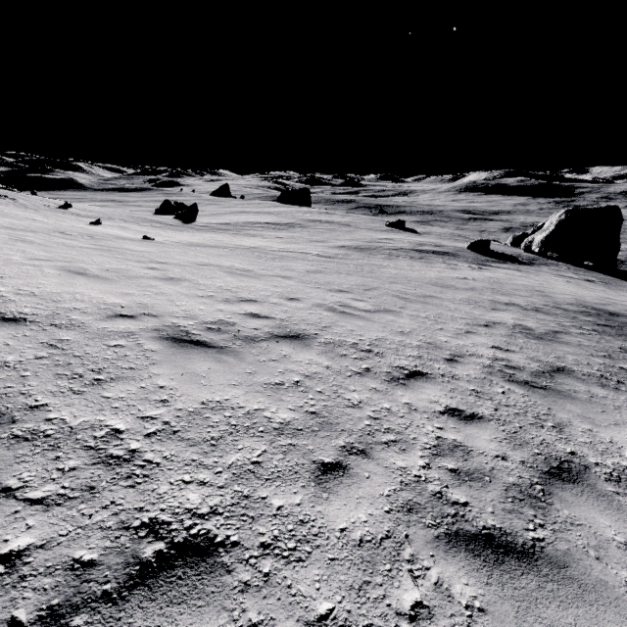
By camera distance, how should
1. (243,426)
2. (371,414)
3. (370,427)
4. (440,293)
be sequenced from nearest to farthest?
(243,426) → (370,427) → (371,414) → (440,293)

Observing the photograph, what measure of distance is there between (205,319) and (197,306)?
788mm

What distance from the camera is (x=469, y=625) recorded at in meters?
1.92

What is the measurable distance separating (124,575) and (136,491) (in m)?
0.57

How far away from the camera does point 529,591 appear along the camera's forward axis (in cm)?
220

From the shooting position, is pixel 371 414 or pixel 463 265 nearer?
pixel 371 414

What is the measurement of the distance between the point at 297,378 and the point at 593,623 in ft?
10.7

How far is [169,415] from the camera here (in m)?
3.08

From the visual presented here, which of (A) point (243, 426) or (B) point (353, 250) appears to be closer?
(A) point (243, 426)

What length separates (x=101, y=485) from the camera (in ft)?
7.38

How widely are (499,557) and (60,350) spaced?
15.9ft

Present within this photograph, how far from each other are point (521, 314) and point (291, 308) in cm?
906

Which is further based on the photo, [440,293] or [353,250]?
[353,250]

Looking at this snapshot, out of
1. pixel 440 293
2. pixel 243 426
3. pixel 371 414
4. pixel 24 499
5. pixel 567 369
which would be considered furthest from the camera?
pixel 440 293

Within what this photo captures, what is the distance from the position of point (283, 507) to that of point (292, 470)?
1.25 feet

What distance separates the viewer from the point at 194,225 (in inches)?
1284

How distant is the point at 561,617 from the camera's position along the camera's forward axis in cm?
208

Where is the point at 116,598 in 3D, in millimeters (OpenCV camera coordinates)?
(-1054, 1520, 1674)

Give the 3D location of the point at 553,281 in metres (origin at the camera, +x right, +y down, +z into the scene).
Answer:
(15.85, -2.11, 20.75)

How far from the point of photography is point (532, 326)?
33.1ft

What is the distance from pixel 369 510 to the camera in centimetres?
254

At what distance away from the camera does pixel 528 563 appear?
2.40 m

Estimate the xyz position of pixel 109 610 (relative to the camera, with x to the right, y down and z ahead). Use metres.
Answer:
(-1.06, 1.54, 1.62)
